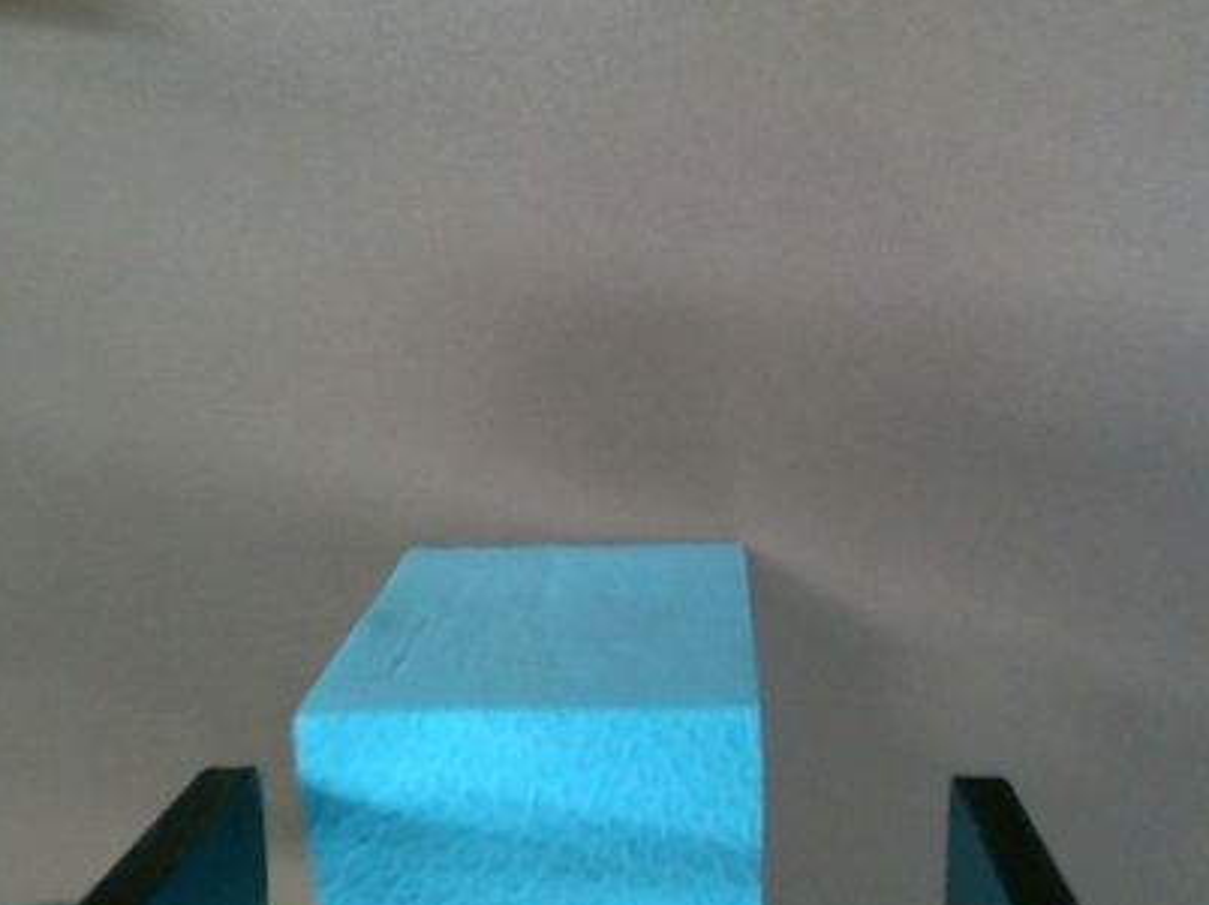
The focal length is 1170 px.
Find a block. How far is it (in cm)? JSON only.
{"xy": [536, 777], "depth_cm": 14.5}
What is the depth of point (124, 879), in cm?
12.1
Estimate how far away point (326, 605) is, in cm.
20.6
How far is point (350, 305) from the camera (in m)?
0.196
